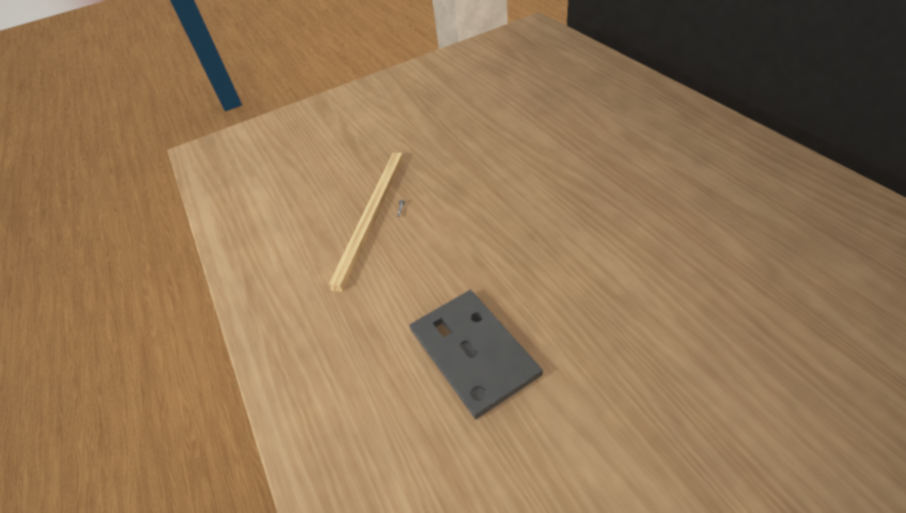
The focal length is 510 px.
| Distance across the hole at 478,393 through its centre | 1.3 centimeters |
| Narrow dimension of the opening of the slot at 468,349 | 0.9 centimeters |
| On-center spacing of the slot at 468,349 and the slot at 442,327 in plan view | 3.2 centimeters |
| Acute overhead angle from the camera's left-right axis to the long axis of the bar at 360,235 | 77° |
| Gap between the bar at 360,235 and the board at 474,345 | 8.5 centimeters |
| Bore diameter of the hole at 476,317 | 1.1 centimeters |
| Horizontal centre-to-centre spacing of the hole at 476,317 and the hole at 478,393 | 7.3 centimeters |
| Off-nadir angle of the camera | 43° |
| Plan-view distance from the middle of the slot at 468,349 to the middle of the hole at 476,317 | 3.3 centimeters |
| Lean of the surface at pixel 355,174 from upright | 90° |
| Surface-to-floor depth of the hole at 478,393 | 0.3 centimeters |
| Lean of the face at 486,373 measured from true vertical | 90° |
